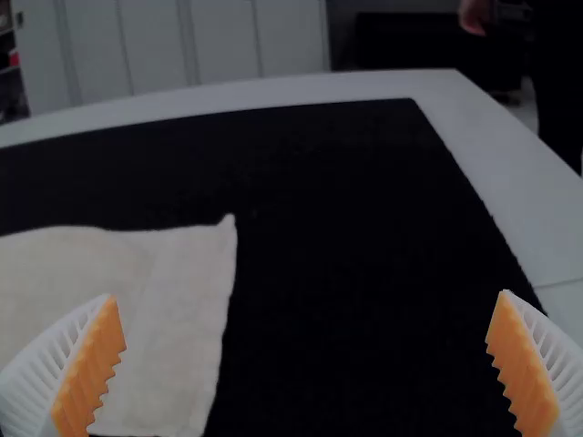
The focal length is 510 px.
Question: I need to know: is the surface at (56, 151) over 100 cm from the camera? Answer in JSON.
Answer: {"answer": false}

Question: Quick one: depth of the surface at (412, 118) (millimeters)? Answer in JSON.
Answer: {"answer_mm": 755}

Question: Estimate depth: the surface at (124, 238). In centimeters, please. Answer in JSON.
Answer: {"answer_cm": 50.1}

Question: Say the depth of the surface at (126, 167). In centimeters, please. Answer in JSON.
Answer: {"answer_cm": 68.0}

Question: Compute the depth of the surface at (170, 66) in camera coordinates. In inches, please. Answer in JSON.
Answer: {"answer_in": 134.2}

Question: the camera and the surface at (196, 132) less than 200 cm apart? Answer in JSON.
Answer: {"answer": true}

